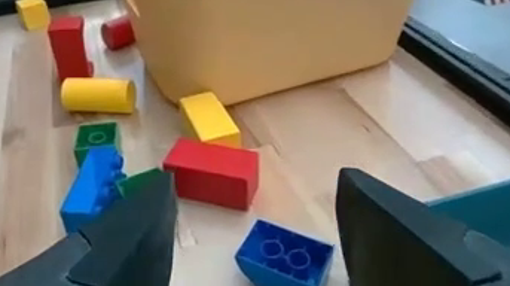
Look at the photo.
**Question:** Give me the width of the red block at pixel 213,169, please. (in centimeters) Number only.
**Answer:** 4.0

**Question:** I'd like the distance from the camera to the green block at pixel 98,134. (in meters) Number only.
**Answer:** 0.371

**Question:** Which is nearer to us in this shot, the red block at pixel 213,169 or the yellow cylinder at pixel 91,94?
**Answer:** red block

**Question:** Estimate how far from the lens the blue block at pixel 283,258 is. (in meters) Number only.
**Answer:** 0.271

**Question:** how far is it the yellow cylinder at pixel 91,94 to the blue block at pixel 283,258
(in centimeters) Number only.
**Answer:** 23.0

